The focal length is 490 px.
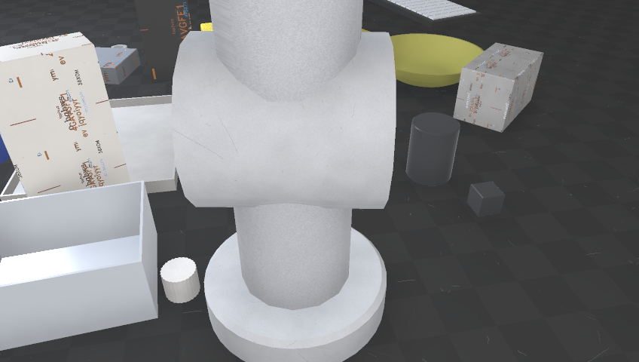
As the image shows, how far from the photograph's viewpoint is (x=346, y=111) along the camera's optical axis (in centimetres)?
25.3

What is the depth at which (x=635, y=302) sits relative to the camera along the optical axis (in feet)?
1.306

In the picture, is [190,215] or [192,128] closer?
[192,128]

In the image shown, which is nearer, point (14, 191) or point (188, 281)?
point (188, 281)

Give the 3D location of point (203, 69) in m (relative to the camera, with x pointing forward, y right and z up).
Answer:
(0.258, -0.061, 0.059)

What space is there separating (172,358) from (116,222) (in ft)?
0.495

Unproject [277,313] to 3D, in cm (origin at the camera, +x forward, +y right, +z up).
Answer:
(34.4, -2.9, -9.3)

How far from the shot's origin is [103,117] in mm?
420

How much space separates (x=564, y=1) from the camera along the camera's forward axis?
114.1 centimetres

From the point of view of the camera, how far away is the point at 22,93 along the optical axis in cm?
37.4

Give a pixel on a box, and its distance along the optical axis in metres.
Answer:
(496,86), 0.602 metres

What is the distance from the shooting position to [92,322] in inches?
14.48

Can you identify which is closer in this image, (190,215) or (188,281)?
(188,281)

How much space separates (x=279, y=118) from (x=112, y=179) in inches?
10.40

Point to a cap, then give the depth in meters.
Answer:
[180, 280], 0.384 meters

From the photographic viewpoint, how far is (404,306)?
1.291ft

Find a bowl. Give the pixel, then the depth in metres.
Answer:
(431, 59), 0.814 metres

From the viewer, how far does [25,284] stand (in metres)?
0.333

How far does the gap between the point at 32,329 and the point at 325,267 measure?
22.0 centimetres

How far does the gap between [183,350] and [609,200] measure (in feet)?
1.457
